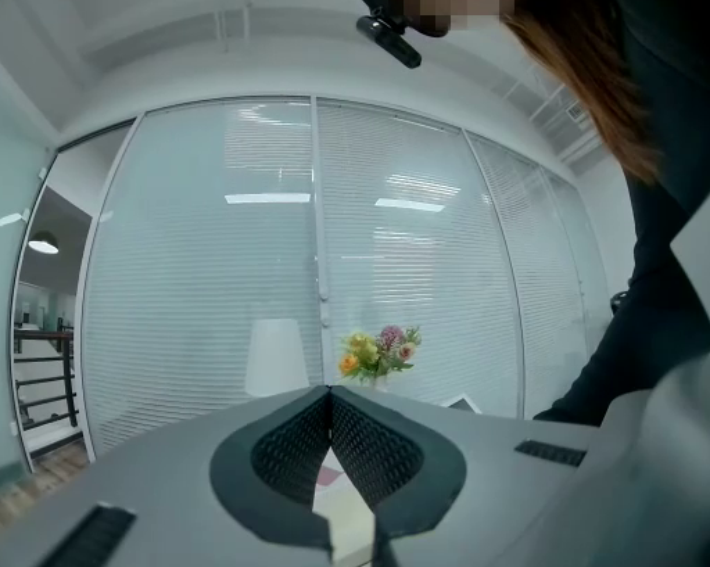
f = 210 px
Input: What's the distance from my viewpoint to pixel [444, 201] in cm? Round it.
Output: 107 centimetres
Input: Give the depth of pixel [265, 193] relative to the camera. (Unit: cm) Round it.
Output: 81 centimetres
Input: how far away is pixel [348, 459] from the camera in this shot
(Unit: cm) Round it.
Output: 8 centimetres
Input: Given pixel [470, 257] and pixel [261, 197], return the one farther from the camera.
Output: Pixel [470, 257]
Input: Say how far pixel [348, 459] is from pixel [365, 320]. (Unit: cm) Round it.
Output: 73 centimetres
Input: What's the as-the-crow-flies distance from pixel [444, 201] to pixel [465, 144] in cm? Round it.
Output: 67 centimetres
